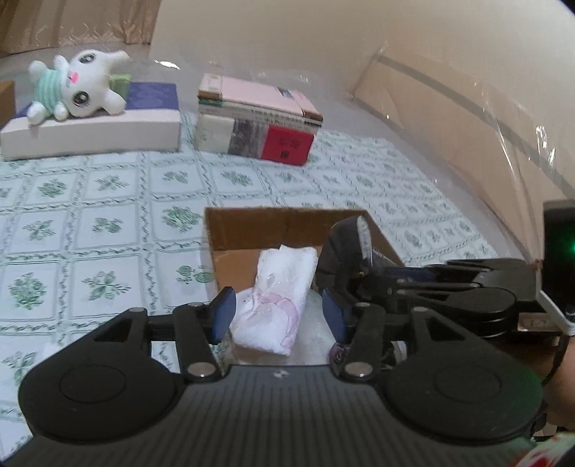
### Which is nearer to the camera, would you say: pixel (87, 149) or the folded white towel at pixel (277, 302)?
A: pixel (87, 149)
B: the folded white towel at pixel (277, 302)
B: the folded white towel at pixel (277, 302)

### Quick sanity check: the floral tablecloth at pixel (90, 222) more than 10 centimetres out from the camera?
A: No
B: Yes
B: Yes

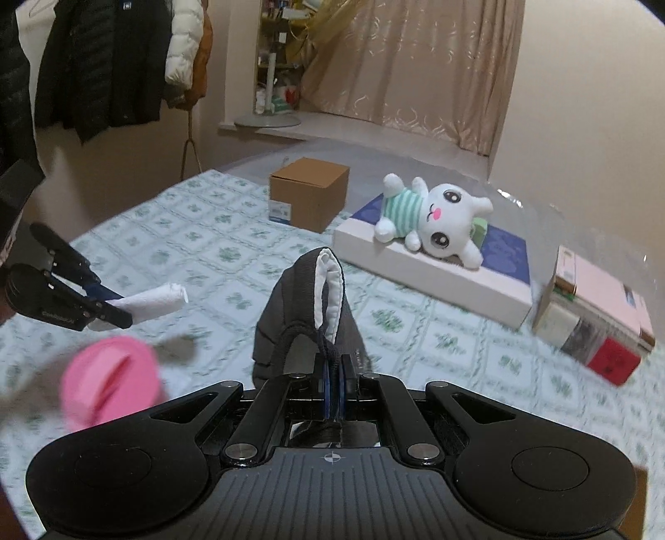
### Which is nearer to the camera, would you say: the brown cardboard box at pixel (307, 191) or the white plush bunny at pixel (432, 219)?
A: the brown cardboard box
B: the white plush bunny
B: the white plush bunny

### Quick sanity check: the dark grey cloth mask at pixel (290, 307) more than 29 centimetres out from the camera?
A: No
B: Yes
A: No

